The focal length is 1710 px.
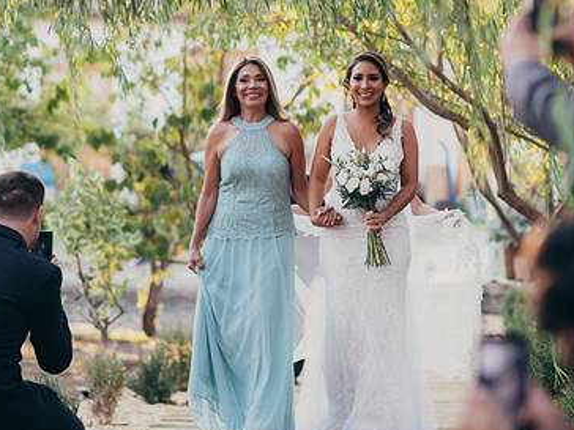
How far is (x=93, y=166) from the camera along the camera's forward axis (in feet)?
59.0

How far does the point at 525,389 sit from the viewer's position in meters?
3.09

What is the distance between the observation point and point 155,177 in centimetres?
1683

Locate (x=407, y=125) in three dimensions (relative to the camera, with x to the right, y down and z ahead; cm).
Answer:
(70, -52, 1001)

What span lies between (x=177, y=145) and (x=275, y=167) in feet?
23.2

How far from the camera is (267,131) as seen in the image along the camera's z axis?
9.98 m

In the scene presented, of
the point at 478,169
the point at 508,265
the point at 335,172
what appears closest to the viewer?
the point at 335,172

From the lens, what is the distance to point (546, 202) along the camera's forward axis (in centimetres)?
1301

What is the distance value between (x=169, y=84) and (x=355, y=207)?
7.44m

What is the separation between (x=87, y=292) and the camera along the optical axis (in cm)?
1618

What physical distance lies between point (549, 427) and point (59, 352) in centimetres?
429

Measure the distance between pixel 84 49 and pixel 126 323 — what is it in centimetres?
1480

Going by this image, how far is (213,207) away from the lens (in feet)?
33.6

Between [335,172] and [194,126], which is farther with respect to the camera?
[194,126]

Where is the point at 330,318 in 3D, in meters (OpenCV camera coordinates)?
(0.25, 0.60, 9.99)

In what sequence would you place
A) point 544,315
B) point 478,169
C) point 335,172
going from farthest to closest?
point 478,169
point 335,172
point 544,315

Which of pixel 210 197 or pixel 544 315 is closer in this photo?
pixel 544 315

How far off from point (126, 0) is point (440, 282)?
882 centimetres

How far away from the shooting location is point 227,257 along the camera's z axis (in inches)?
393

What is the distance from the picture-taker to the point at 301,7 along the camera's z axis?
7335mm

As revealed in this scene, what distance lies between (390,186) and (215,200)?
3.65 feet

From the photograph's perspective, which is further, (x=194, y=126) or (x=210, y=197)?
(x=194, y=126)

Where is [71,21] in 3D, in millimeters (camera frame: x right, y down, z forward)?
(-892, -804, 7051)
